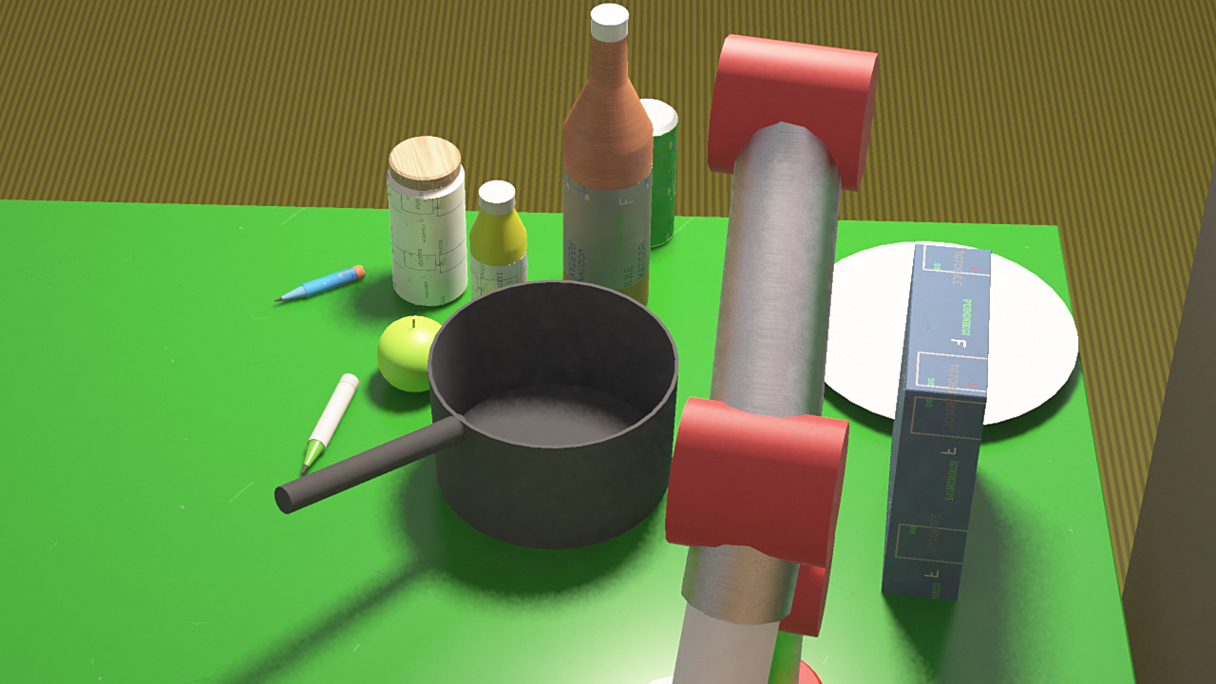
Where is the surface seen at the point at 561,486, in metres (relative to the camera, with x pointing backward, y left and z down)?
(-1.980, 0.036, 0.113)

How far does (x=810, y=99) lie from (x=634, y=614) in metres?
0.647

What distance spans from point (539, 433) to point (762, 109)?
2.371ft

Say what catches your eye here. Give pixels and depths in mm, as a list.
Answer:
- jar (427,220): 2177 mm
- box (938,421): 1869 mm

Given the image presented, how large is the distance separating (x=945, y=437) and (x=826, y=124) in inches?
19.49

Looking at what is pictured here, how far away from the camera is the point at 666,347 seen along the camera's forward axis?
6.755 ft

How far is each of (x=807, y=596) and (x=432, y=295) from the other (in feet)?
1.999

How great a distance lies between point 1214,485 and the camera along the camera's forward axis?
7.455 feet

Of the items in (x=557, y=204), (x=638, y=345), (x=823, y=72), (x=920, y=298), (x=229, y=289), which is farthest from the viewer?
(x=557, y=204)

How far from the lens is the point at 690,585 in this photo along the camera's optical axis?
1.383 m

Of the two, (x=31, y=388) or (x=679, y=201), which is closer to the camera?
(x=31, y=388)

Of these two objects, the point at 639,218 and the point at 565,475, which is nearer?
the point at 565,475

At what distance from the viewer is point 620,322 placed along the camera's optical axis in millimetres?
2103

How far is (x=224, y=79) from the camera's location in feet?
12.958

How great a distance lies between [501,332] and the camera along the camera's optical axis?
2118mm

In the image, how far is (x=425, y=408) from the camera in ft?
7.053

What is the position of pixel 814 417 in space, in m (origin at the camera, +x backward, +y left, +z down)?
(-1.368, -0.111, 0.041)

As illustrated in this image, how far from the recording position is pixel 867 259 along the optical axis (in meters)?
2.279
